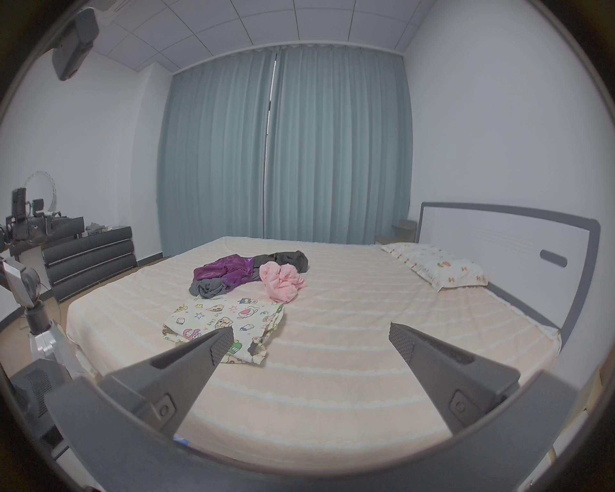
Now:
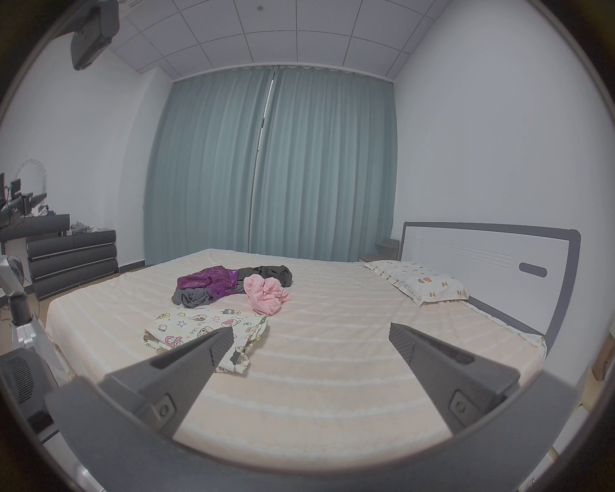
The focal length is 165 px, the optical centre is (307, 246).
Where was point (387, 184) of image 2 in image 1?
[402, 163]
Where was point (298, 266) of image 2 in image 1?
[314, 250]
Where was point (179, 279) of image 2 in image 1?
[195, 270]
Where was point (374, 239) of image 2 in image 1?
[390, 220]
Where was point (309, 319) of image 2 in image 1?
[326, 305]
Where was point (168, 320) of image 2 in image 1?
[185, 313]
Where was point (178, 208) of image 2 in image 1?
[191, 199]
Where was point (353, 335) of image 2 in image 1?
[370, 322]
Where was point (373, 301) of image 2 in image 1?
[391, 286]
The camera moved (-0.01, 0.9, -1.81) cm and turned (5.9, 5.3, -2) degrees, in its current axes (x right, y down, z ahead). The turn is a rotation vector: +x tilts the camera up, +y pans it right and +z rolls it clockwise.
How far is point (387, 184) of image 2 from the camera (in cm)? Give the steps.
Same point in image 1: (402, 163)
Lens distortion: too large to triangulate
Estimated depth ~ 177.5 cm
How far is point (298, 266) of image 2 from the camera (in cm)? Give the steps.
Same point in image 1: (314, 250)
Lens distortion: small
Corrected for the turn = (314, 250) rotated by (-5.9, -5.3, 2) degrees = (298, 267)
Shift in y = 267 - 266 = 1 px, too small to triangulate
Estimated depth ~ 129.6 cm
